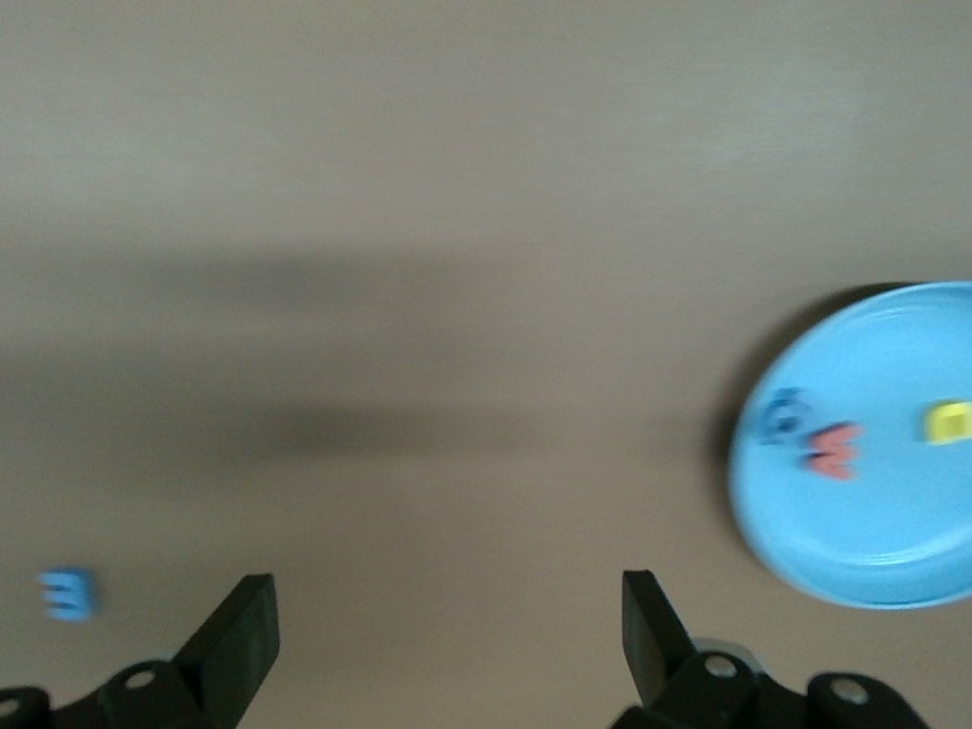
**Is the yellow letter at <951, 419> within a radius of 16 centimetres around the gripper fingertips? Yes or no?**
No.

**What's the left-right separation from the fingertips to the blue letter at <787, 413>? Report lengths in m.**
0.184 metres to the right.

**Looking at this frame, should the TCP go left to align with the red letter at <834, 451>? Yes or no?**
No.

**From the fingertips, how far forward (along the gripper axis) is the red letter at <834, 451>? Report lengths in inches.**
6.9 inches.

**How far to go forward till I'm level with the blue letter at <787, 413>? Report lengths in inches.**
6.8 inches.

